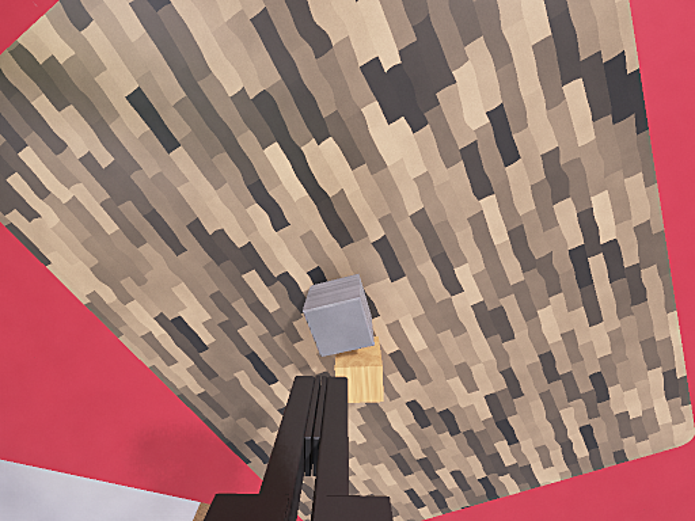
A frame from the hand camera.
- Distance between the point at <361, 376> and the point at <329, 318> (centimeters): 6.1
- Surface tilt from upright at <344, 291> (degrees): 0
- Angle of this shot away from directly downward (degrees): 22
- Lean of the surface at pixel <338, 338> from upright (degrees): 90
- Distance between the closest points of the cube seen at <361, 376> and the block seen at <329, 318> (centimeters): 1.5
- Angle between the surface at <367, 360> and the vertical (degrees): 2
